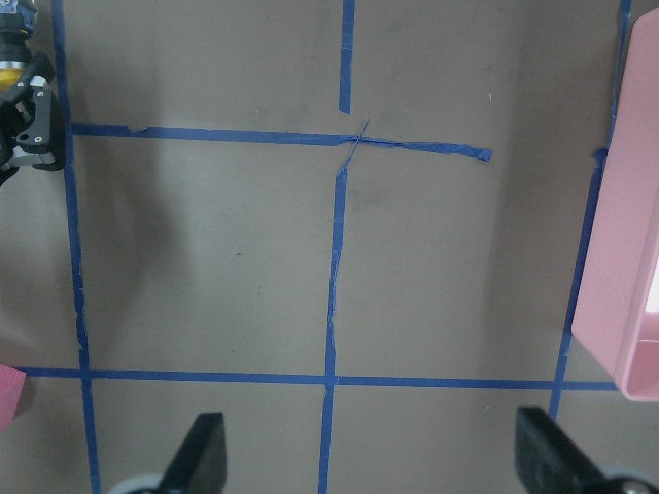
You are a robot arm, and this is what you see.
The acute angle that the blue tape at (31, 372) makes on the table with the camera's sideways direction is 1 degree.
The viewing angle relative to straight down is 14 degrees.
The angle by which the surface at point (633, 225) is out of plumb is 6 degrees.
